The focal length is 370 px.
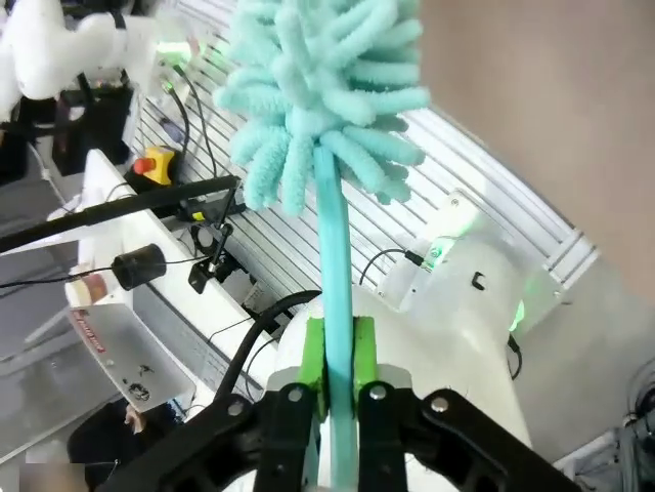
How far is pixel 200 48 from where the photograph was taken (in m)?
0.687

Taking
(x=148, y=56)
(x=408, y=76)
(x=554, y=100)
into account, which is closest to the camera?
(x=408, y=76)

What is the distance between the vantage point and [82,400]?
8.306 feet

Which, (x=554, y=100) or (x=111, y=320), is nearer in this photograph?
(x=554, y=100)

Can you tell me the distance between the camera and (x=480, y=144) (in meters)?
0.489

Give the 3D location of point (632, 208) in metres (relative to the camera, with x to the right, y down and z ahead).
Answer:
(0.327, -0.047, 0.297)

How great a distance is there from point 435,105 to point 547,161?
0.138 metres

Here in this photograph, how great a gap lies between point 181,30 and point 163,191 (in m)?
0.453

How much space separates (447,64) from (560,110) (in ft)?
0.436

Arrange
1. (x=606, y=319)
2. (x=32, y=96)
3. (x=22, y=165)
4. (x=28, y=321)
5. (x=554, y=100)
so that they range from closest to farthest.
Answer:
(x=554, y=100), (x=32, y=96), (x=606, y=319), (x=22, y=165), (x=28, y=321)

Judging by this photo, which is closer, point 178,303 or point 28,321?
point 178,303

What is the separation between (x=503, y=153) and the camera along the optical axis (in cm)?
36.0

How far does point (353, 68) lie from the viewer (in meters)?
0.103

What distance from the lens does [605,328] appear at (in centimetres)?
105.9

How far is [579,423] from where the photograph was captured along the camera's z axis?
118.0cm

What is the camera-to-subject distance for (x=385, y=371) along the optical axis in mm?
116

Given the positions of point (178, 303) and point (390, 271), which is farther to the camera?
point (178, 303)

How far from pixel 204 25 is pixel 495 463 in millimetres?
862

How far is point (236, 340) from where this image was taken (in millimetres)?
729

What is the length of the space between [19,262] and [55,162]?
194.3 cm

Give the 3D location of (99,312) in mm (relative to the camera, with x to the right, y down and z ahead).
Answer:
(-610, 158, 851)

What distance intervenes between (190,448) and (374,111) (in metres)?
0.107

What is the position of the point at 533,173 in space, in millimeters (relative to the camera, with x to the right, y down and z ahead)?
(221, -85, 349)
